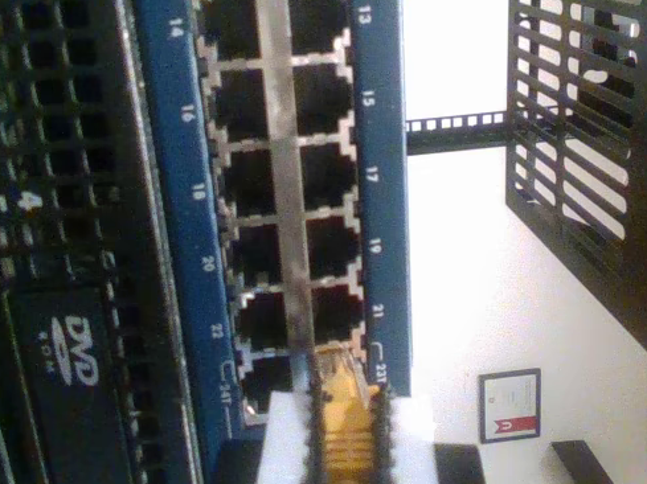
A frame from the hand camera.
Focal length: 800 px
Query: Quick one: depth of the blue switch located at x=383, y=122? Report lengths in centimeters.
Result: 15.0 centimeters.
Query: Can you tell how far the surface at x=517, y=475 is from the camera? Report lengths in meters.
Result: 3.867 meters.
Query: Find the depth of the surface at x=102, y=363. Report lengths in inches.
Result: 5.9 inches.
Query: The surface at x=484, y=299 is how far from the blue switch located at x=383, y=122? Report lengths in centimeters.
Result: 312.0 centimeters.
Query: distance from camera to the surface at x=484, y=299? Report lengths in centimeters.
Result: 319.4 centimeters.
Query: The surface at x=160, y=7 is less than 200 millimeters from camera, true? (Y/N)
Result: Y.
